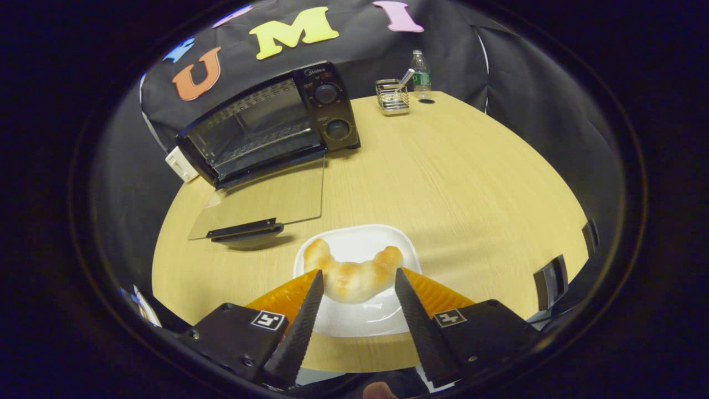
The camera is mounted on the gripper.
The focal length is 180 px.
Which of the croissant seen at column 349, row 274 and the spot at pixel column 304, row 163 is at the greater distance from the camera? the spot at pixel column 304, row 163
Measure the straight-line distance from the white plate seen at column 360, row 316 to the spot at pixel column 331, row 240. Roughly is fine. 103 mm
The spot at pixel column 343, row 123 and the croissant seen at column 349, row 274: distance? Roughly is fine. 242 mm
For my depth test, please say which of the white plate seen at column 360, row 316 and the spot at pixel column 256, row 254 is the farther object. the spot at pixel column 256, row 254
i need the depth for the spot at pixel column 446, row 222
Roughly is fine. 190 mm
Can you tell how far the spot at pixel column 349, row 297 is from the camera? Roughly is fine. 141 mm
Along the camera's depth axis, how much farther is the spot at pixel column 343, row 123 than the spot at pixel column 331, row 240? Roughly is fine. 53 mm
